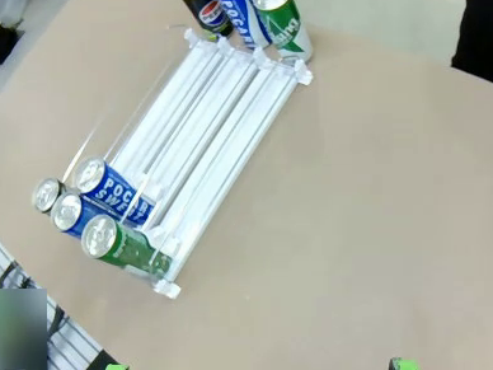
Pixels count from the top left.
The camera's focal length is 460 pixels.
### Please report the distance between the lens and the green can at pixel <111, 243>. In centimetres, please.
50.9

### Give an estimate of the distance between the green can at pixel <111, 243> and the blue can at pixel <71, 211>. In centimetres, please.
8.2

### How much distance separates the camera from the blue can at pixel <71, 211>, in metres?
0.541

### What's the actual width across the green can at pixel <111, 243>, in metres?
0.046

